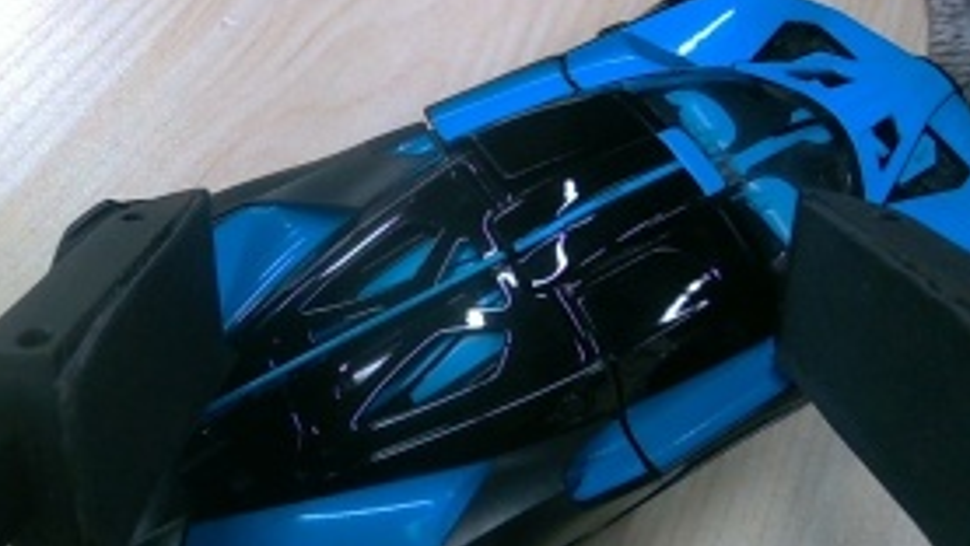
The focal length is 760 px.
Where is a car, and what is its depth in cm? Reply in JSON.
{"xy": [502, 278], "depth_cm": 10.1}
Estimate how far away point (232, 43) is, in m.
0.165
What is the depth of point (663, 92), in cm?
12.2
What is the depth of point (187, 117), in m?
0.156
